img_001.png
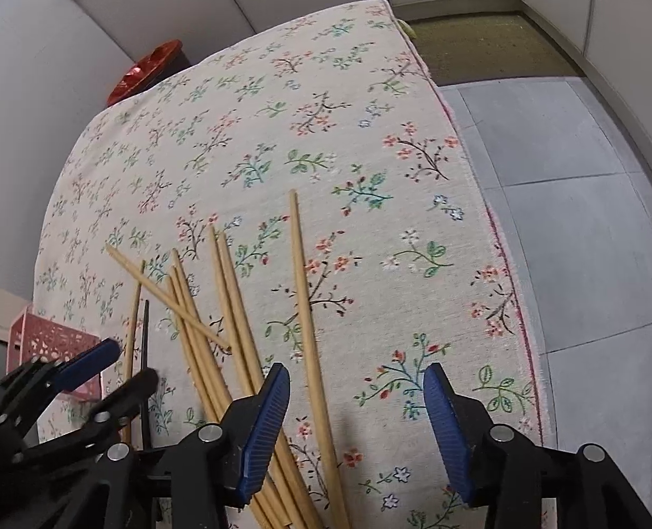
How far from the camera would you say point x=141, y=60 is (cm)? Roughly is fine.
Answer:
~73 cm
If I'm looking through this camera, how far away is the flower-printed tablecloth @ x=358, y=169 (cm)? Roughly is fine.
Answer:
~23 cm
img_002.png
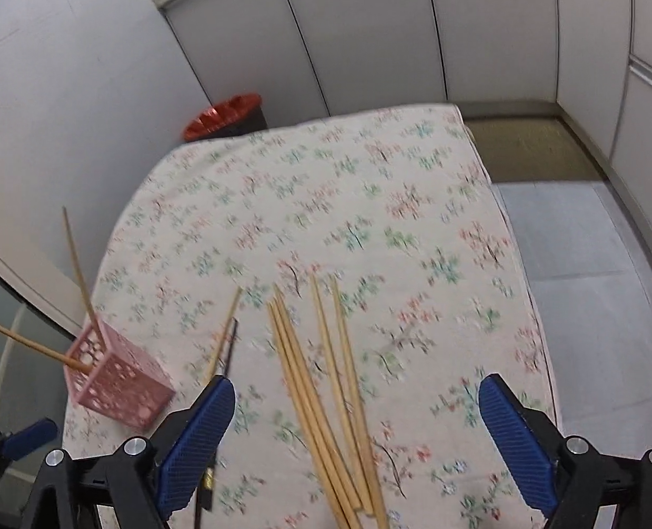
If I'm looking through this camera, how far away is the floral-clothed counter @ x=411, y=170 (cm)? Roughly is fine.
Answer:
~39 cm
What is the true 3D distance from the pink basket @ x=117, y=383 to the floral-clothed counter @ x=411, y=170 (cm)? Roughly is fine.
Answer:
~41 cm
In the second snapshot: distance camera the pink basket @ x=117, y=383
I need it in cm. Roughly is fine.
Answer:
~25 cm
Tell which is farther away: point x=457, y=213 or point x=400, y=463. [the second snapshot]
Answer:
point x=457, y=213
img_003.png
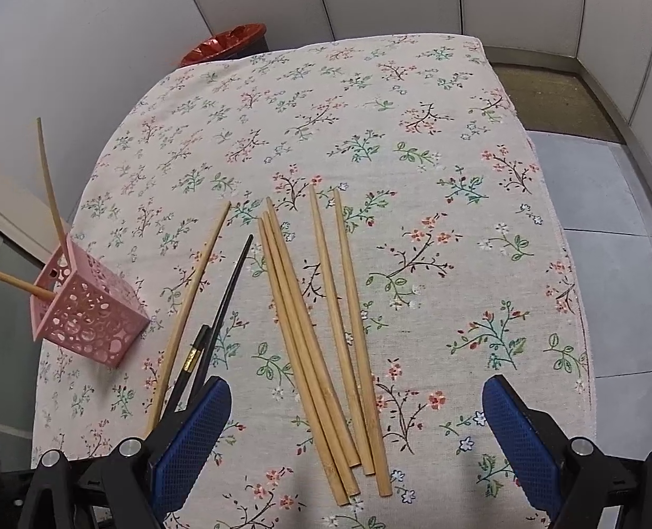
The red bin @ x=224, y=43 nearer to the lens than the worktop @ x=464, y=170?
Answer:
no
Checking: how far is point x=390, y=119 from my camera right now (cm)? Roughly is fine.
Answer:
~31 cm
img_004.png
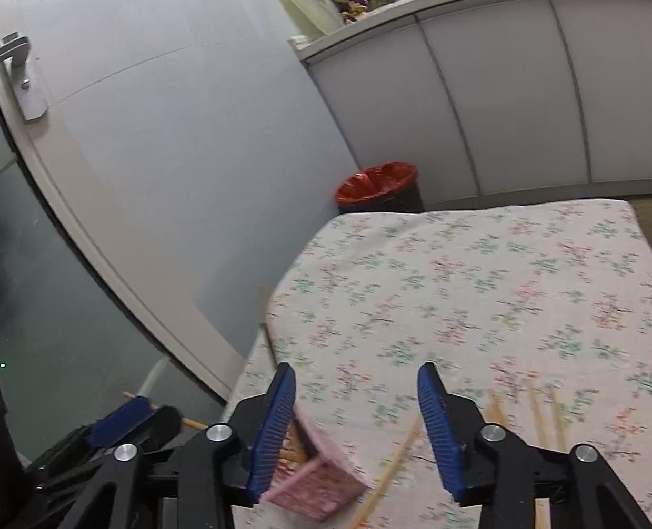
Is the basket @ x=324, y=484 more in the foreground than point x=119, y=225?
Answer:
yes
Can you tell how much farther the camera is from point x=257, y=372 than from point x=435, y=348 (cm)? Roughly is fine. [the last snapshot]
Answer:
~10 cm
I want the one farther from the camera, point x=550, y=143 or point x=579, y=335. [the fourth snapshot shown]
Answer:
point x=550, y=143
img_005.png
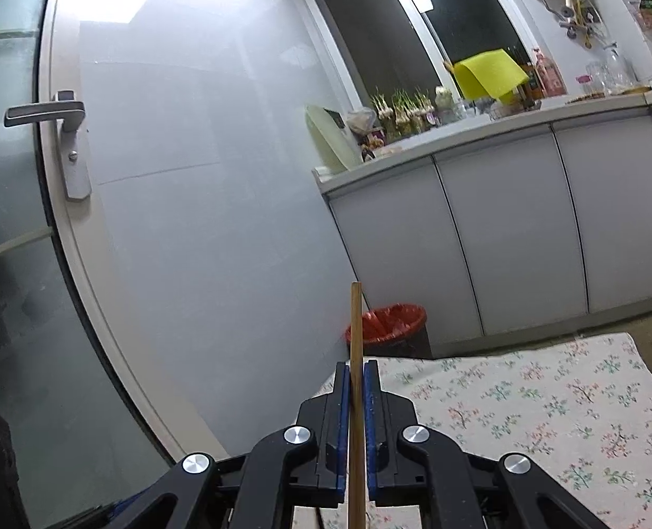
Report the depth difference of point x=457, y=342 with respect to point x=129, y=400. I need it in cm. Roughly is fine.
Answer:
~75 cm
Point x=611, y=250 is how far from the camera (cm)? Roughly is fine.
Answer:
~73 cm
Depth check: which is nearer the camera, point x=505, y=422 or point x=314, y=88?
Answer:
point x=505, y=422
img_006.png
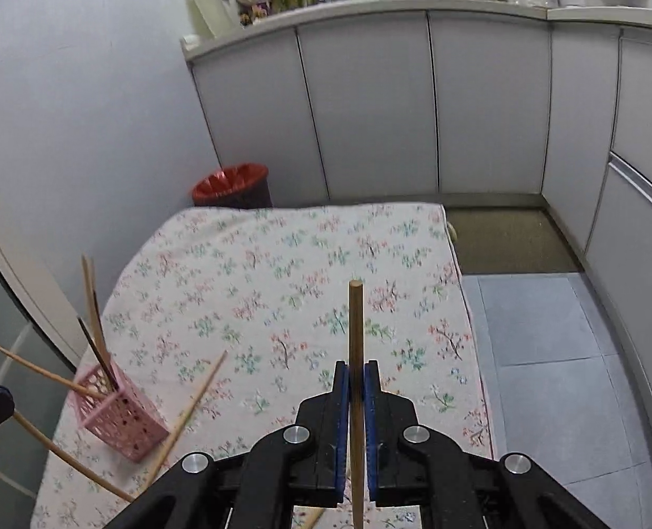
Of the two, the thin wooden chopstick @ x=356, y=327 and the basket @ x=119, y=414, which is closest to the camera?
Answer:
the thin wooden chopstick
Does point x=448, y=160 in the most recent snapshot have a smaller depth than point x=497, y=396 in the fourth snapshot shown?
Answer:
no
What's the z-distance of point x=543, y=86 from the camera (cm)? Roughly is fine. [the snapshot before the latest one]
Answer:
~110 cm
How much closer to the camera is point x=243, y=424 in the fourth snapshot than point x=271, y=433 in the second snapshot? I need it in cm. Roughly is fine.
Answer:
16 cm
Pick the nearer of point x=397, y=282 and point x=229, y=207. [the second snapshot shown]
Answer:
point x=397, y=282
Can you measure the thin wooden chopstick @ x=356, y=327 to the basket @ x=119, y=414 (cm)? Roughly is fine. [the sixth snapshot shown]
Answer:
~31 cm
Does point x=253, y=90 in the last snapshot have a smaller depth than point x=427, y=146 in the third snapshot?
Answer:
no
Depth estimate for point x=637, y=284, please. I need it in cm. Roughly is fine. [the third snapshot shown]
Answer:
~41 cm
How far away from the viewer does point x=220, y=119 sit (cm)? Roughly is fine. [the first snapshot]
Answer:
~32 cm
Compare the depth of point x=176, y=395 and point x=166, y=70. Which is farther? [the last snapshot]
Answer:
point x=166, y=70
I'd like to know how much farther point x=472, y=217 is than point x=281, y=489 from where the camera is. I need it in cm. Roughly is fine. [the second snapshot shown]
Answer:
~10 cm
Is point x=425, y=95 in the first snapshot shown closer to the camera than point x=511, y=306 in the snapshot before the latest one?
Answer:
yes
